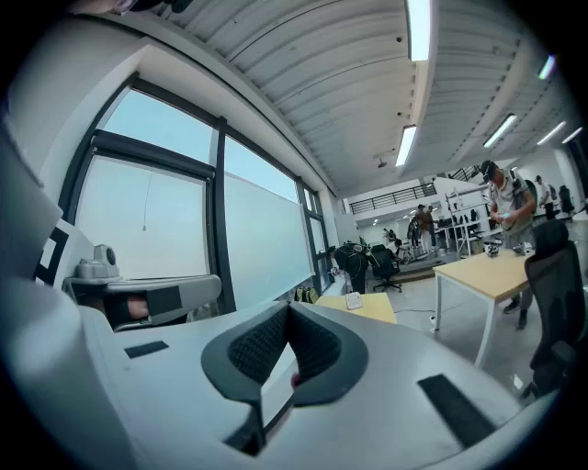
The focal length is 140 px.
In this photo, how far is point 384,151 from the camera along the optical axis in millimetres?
2273

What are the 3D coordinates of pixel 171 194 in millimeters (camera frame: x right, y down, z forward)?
(-801, -269, 739)

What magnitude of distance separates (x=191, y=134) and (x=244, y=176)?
0.677 m

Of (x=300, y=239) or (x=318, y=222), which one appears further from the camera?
(x=318, y=222)

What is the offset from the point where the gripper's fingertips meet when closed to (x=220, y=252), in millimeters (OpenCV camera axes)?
(-457, 71, 750)

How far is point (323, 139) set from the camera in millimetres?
1977

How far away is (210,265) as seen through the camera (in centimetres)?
84.9

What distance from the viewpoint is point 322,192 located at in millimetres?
3241

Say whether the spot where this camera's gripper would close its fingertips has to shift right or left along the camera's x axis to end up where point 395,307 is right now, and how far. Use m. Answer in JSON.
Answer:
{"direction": "right", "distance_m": 1.742}

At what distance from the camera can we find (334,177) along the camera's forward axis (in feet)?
10.750

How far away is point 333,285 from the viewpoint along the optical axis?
2.696 m

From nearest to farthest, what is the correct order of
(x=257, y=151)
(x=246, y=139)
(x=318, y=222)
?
(x=246, y=139) → (x=257, y=151) → (x=318, y=222)

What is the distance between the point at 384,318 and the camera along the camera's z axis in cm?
70.4

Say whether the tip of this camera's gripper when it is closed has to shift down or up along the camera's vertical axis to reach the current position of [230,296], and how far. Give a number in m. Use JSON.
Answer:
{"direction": "down", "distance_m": 0.360}

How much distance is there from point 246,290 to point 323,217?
252.7 centimetres

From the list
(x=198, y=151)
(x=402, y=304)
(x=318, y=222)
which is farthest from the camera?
(x=318, y=222)

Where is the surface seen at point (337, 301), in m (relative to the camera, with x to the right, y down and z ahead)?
(0.412, 0.599, 1.128)

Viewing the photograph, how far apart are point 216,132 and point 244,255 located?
3.913 feet

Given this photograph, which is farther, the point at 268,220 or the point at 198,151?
the point at 268,220

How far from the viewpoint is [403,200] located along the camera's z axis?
4.184 metres

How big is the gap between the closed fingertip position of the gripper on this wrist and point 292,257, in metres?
1.759

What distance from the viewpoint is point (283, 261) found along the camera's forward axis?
1.641 meters

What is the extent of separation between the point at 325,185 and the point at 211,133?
8.709ft

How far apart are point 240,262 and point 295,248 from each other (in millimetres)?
985

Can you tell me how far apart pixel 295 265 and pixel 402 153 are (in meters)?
2.596

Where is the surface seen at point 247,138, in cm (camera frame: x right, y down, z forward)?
(-53.8, -119.0, 147.4)
